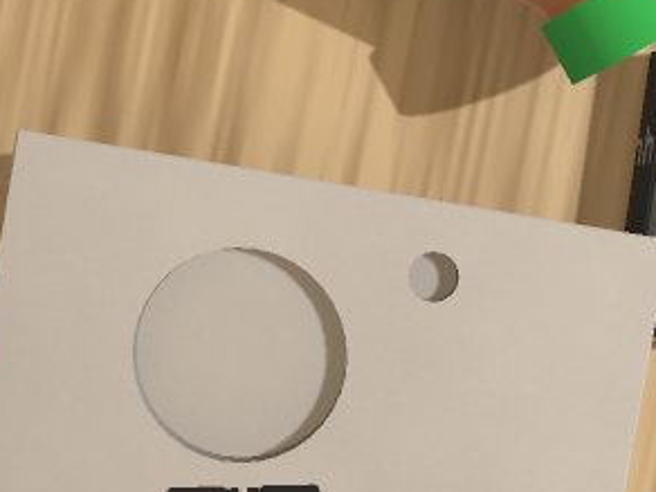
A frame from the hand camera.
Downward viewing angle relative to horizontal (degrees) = 88
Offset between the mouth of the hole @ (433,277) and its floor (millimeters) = 4
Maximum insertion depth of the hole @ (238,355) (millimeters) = 4
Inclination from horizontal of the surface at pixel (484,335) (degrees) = 0
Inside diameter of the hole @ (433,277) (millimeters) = 9
